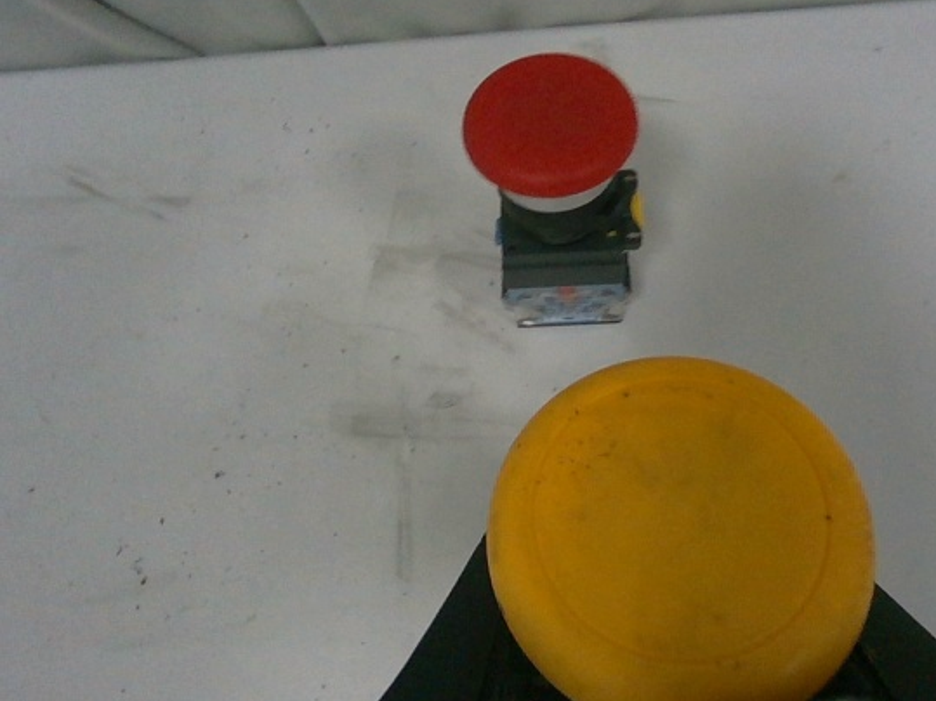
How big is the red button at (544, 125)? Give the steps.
Real span ~ 3.7 cm
Endpoints: (464, 125), (636, 125)
Apparent span = 636 - 464 = 172 px
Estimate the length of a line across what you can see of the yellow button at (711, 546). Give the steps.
Real span ~ 3.8 cm
Endpoints: (488, 546), (872, 546)
Apparent span = 872 - 488 = 384 px
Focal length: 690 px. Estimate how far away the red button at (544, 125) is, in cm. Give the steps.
Depth = focal length * real span / apparent span = 690 * 3.7 / 172 = 14.8 cm
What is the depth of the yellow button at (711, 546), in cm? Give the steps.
Depth = focal length * real span / apparent span = 690 * 3.8 / 384 = 6.8 cm
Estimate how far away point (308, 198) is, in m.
0.238
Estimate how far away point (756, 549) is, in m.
0.066
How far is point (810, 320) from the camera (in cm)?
20.7
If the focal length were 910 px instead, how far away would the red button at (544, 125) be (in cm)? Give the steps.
Depth = focal length * real span / apparent span = 910 * 3.7 / 172 = 19.6 cm
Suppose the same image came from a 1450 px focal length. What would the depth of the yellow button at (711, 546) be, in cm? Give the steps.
Depth = focal length * real span / apparent span = 1450 * 3.8 / 384 = 14.3 cm
